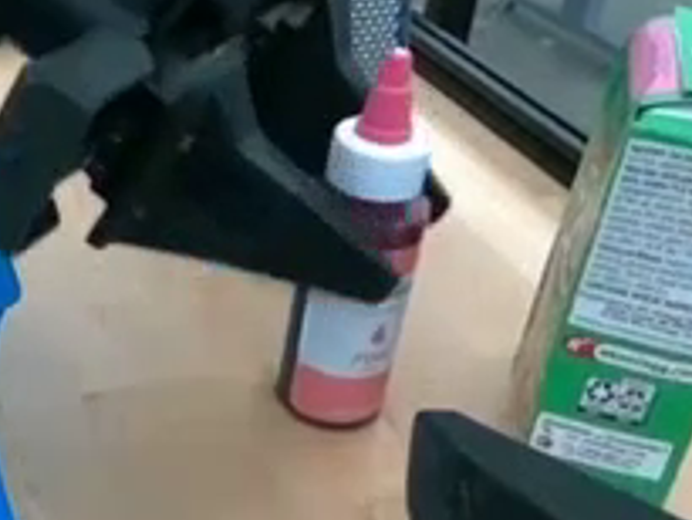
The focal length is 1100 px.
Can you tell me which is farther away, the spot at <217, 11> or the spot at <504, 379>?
The spot at <504, 379> is the farther one.

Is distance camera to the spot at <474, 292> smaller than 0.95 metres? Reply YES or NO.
YES

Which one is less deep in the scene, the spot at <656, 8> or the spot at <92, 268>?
It's the spot at <92, 268>.

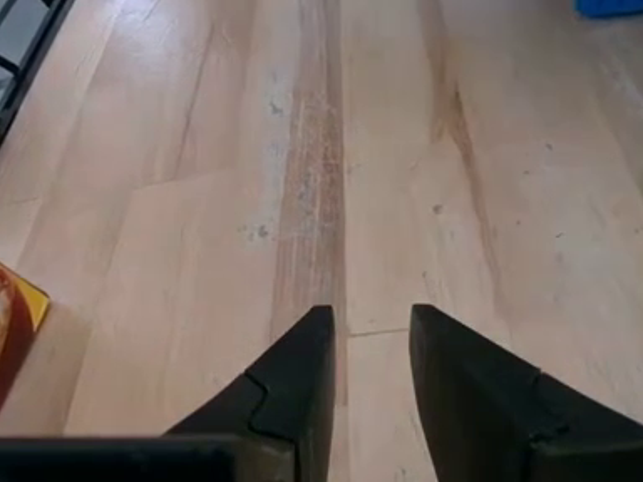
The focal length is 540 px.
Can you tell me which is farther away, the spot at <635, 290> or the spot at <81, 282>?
The spot at <81, 282> is the farther one.

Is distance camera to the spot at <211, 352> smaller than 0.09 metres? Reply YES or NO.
NO

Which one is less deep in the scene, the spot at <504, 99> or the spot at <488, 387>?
It's the spot at <488, 387>.

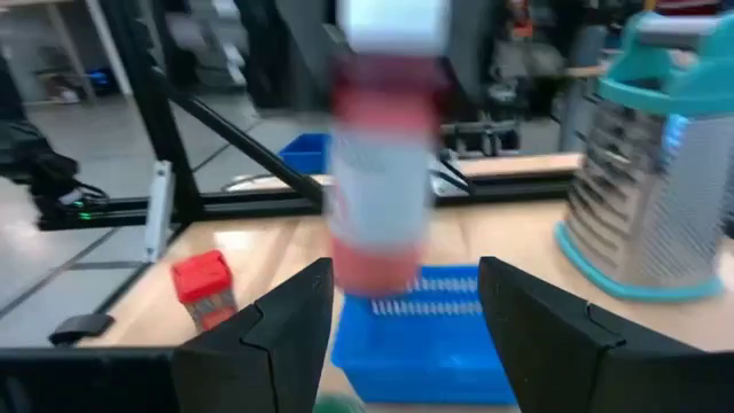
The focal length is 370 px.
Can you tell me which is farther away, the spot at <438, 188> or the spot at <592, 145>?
The spot at <438, 188> is the farther one.

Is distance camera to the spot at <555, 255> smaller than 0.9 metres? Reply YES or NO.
YES

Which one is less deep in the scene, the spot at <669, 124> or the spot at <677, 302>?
It's the spot at <669, 124>.

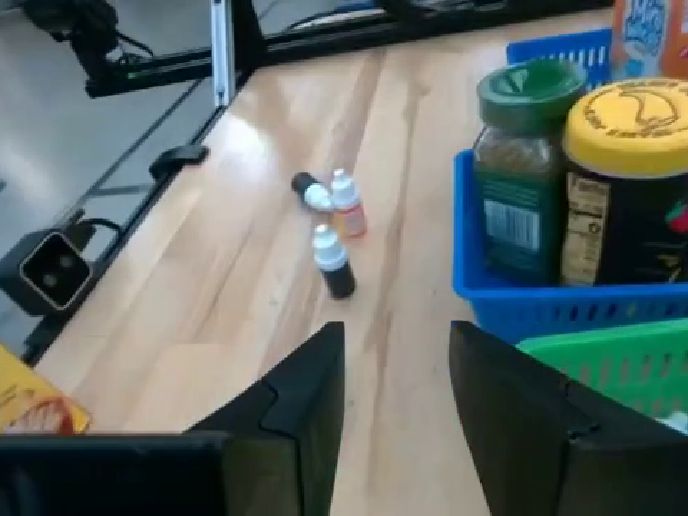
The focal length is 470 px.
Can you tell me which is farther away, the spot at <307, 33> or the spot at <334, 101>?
The spot at <307, 33> is the farther one.

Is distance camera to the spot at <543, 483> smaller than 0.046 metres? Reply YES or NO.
NO

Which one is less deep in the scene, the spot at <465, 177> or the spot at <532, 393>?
It's the spot at <532, 393>.

